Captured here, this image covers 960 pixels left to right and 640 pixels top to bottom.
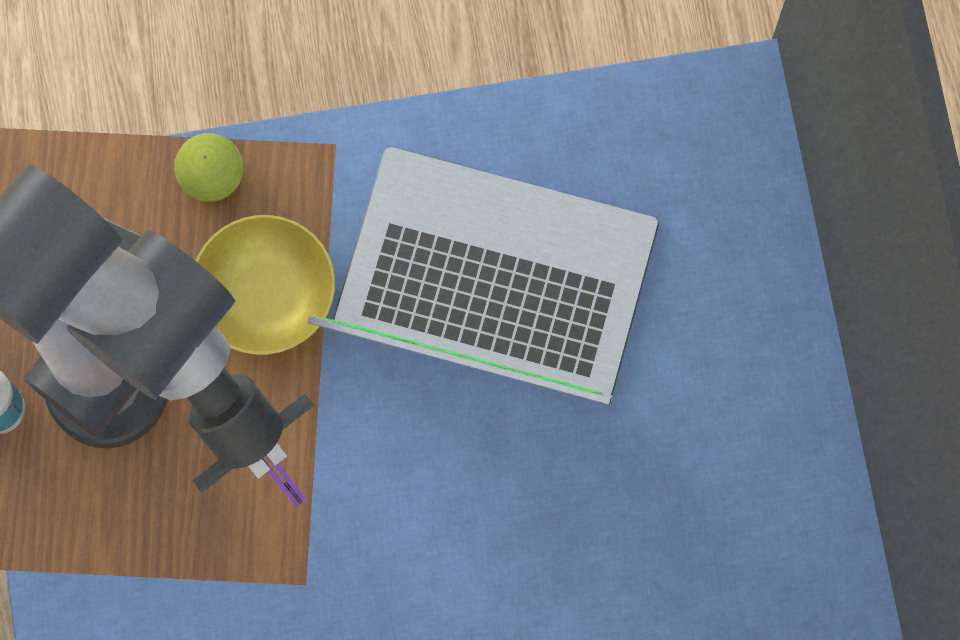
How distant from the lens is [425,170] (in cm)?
269.0

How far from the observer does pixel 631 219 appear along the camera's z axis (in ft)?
8.781

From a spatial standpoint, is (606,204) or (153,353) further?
(606,204)

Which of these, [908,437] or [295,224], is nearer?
[908,437]

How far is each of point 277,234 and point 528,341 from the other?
0.305m

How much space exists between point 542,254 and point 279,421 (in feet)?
1.861

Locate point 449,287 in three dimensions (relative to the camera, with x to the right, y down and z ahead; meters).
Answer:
(-0.034, -0.036, 2.656)

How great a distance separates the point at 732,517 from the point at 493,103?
54.5cm

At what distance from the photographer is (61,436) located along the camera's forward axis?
262.8cm

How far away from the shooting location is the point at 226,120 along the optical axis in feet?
10.996

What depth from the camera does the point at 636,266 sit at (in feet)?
8.737

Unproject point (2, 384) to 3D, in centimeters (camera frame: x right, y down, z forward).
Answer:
(-51.1, 6.9, 254.4)

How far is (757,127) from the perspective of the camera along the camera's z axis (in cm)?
271.5

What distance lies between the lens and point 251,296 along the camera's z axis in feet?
8.735

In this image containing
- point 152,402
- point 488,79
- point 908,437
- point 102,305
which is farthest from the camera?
point 488,79

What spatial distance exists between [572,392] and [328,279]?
0.352m

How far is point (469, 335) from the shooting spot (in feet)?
8.671
